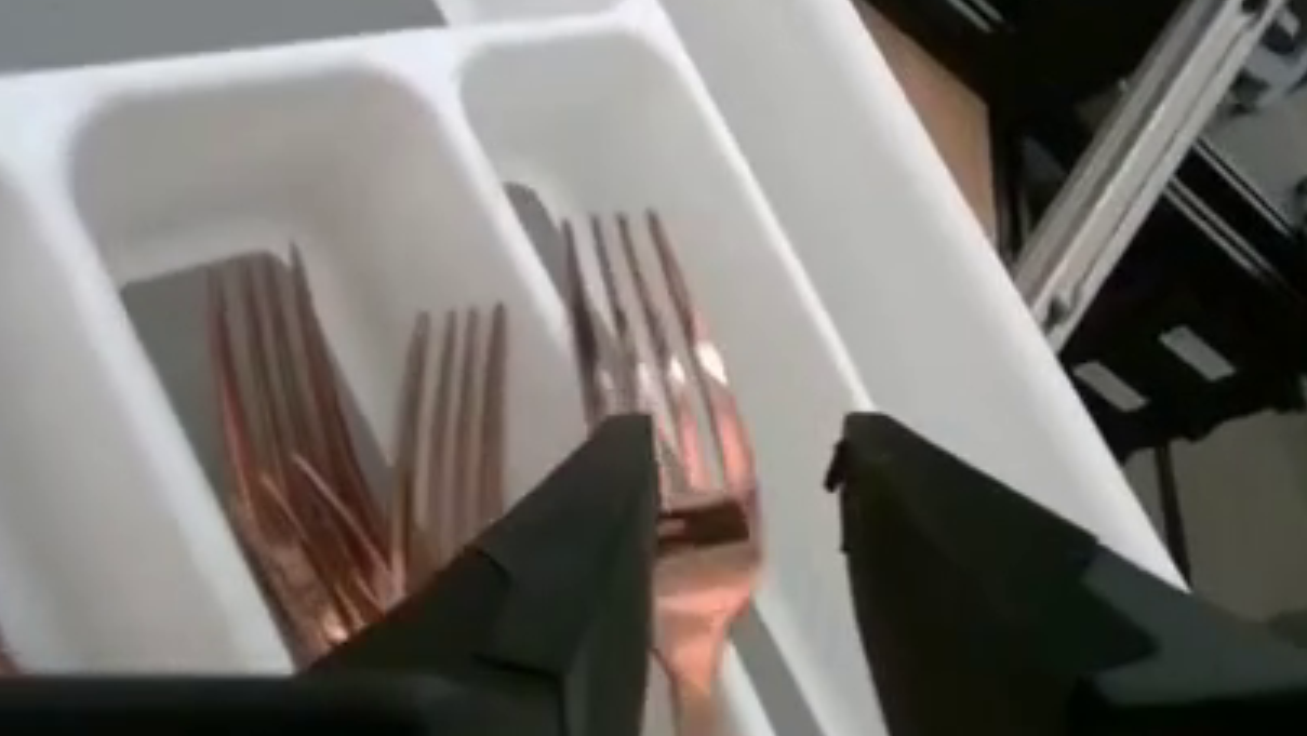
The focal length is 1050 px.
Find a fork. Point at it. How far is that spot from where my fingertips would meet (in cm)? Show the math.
Where the fingertips would meet: pixel (750, 465), depth ≈ 11.0 cm
Fork: pixel (345, 552), depth ≈ 14.7 cm
Forward = object depth − fingertip depth = 14.7 − 11.0 = 3.7 cm
Right of the fingertips ≈ -5.3 cm
Down from the fingertips ≈ 1.9 cm
Distance = √(forward² + right² + down²) = √(3.7² + (-5.3)² + 1.9²) = 6.7 cm
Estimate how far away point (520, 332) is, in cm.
15.5
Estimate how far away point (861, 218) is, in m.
0.245
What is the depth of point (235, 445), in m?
0.146
